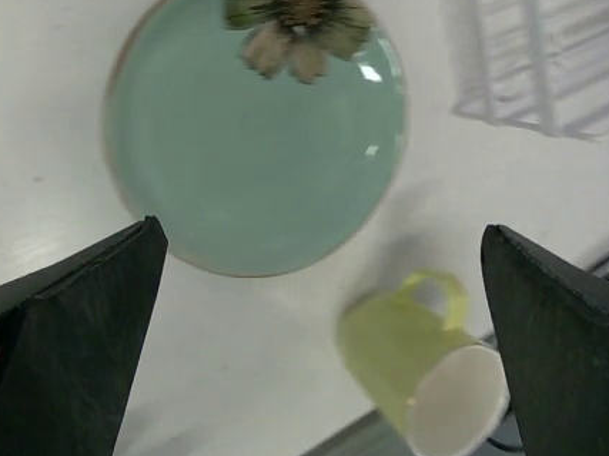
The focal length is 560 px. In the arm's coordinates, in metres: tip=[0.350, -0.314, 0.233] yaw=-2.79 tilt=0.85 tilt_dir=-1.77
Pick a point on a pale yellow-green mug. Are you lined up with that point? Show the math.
Pale yellow-green mug: pixel (432, 378)
Where the gripper would land, going straight down: (153, 137)
Error right in the image ≈ 0.135 m
Error up in the image ≈ -0.142 m
Image right, in the arm's axes = (cos(yaw), sin(yaw)) = (cos(-2.79), sin(-2.79)) = (-0.939, -0.344)
Image up, in the arm's axes = (-sin(yaw), cos(yaw)) = (0.344, -0.939)
Move = error right × image right + error up × image up = 0.135 × (-0.939, -0.344) + (-0.142) × (0.344, -0.939) = (-0.176, 0.087) m
New position = tip + move = (0.350, -0.314) + (-0.176, 0.087) = (0.174, -0.227) m
Length of the move = √((-0.176)² + 0.087²) = 0.196 m
Lined up (within 0.02 m)? 0.196 ≥ 0.02, so no
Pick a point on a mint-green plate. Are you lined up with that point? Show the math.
Mint-green plate: pixel (257, 171)
Where the gripper would land, going straight down: (153, 137)
Error right in the image ≈ 0.067 m
Error up in the image ≈ -0.027 m
Image right, in the arm's axes = (cos(yaw), sin(yaw)) = (cos(-2.79), sin(-2.79)) = (-0.939, -0.344)
Image up, in the arm's axes = (-sin(yaw), cos(yaw)) = (0.344, -0.939)
Move = error right × image right + error up × image up = 0.067 × (-0.939, -0.344) + (-0.027) × (0.344, -0.939) = (-0.072, 0.002) m
New position = tip + move = (0.350, -0.314) + (-0.072, 0.002) = (0.278, -0.312) m
Length of the move = √((-0.072)² + 0.002²) = 0.072 m
Lined up (within 0.02 m)? 0.072 ≥ 0.02, so no
